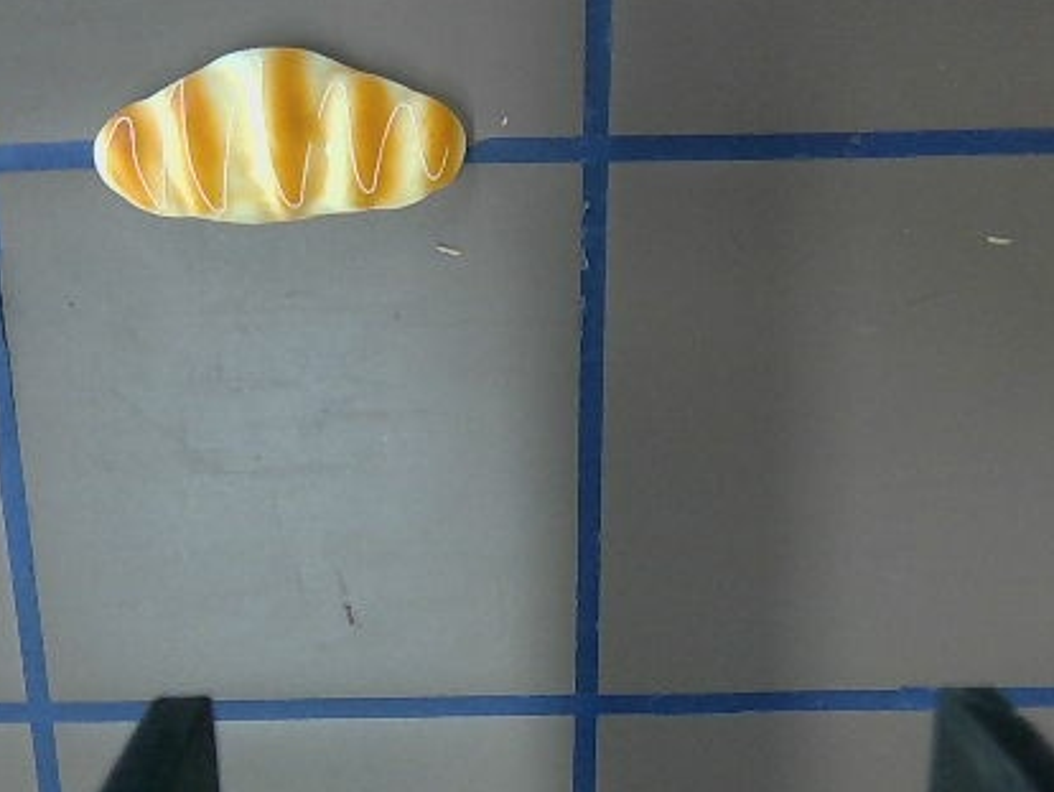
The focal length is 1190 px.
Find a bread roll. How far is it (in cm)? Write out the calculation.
Pixel: (283, 143)
Edge pixels: (98, 136), (467, 136)
Apparent span = 467 - 98 = 369 px
Physical span ~ 13.5 cm
Distance = focal length * physical span / apparent span = 1190 * 13.5 / 369 = 43.5 cm
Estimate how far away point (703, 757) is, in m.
0.534
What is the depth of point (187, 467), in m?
0.496
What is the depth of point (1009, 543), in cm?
50.6
